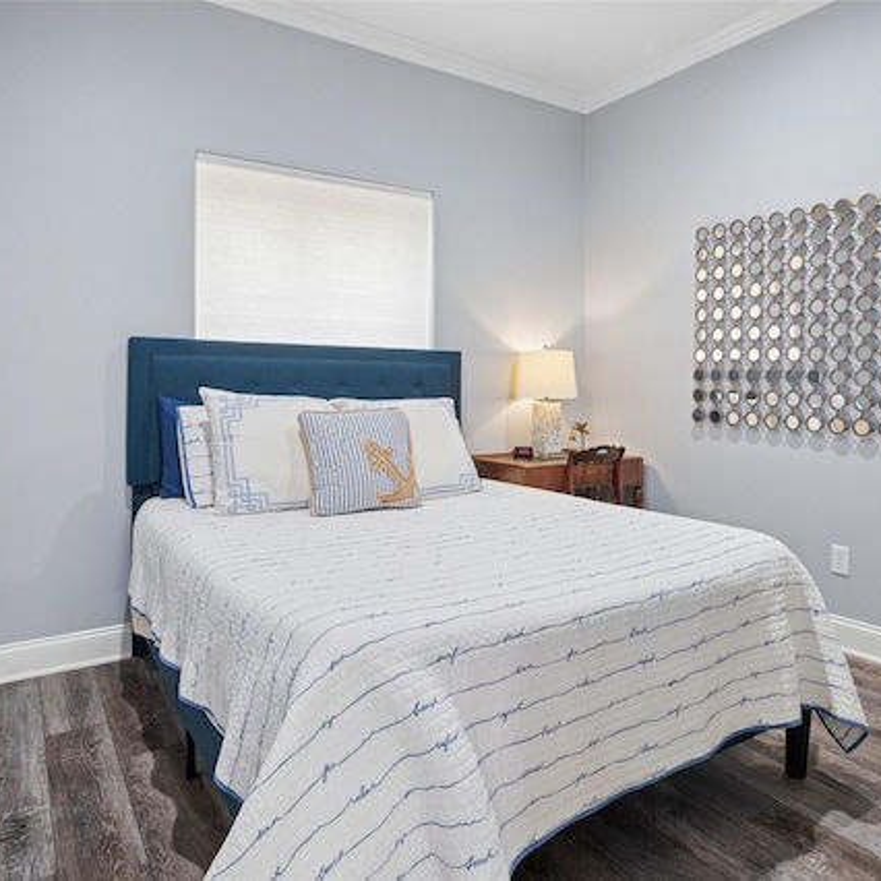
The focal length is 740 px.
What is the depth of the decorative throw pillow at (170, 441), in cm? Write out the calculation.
Edges: (172, 397), (168, 498)
Actual size ≈ 39.0 cm
Apparent size = √((172 − 168)² + (498 − 397)²) = 101 px
Distance = focal length × actual size / apparent size = 740 × 39.0 / 101 = 285.7 cm
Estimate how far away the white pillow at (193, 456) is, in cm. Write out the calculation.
Edges: (191, 405), (198, 509)
Actual size ≈ 38.3 cm
Apparent size = √((198 − 191)² + (509 − 405)²) = 104 px
Distance = focal length × actual size / apparent size = 740 × 38.3 / 104 = 272.5 cm
